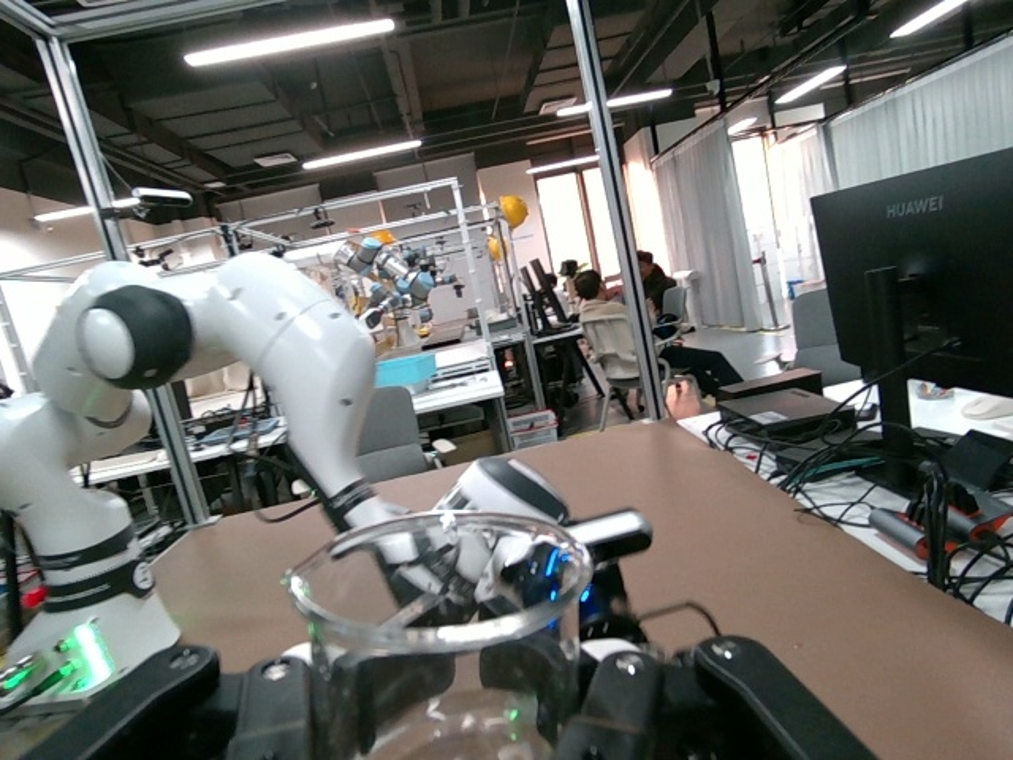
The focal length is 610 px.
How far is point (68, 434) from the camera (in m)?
0.745
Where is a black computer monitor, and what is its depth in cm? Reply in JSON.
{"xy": [915, 246], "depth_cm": 87.6}
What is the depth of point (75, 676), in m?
0.770
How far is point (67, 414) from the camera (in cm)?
74.3
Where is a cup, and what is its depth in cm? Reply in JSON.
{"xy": [440, 613], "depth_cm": 13.6}
